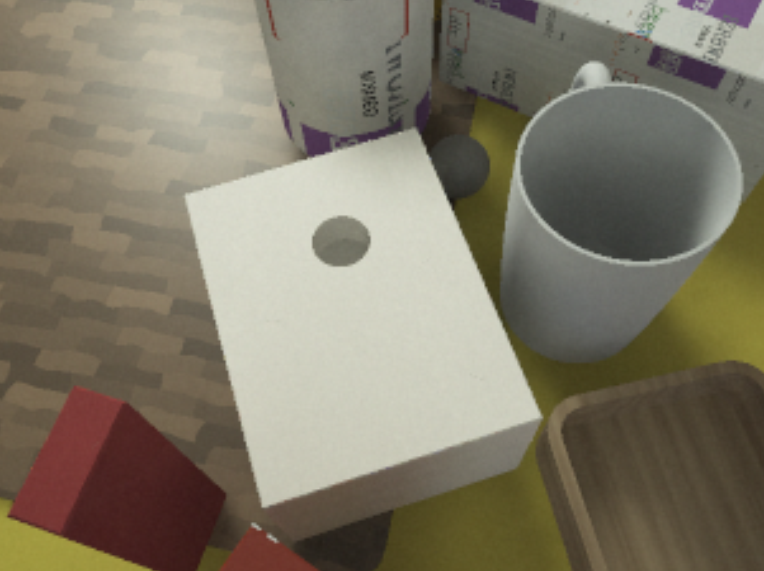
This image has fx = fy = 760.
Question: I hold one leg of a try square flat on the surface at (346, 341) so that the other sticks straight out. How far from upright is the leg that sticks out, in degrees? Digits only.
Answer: 0

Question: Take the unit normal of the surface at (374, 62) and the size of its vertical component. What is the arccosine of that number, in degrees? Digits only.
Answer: 90

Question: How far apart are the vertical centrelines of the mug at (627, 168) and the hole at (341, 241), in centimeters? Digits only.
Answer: 9.6

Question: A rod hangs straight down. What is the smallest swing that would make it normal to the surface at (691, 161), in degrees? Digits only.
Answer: 89

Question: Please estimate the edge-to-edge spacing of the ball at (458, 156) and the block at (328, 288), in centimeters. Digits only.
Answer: 1.3

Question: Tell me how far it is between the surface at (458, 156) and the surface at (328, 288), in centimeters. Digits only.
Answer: 10.6

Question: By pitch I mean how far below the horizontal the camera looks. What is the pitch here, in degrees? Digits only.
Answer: 63

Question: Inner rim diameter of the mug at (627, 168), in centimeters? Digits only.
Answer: 6.9

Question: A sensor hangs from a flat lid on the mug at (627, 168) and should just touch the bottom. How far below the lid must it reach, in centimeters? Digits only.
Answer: 9.4

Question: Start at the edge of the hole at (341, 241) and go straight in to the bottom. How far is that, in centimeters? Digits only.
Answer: 1.6

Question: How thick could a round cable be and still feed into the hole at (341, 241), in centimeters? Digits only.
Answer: 2.1

